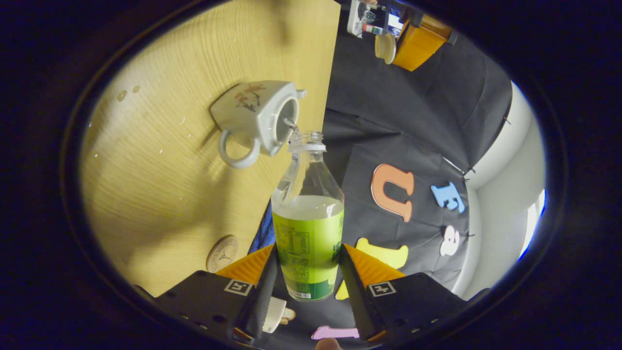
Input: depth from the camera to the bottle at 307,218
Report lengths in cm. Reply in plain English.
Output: The distance between the lens and the bottle at 307,218 is 10.1cm.
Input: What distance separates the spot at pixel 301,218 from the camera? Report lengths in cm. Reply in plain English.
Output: The camera sees the spot at pixel 301,218 at a depth of 10.2cm.
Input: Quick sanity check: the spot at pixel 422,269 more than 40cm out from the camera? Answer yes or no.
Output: yes
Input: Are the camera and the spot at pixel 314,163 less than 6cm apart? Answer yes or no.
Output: no
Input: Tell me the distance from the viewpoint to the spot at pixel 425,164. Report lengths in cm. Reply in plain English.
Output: Along the camera's viewing axis, the spot at pixel 425,164 is 90.3cm out.
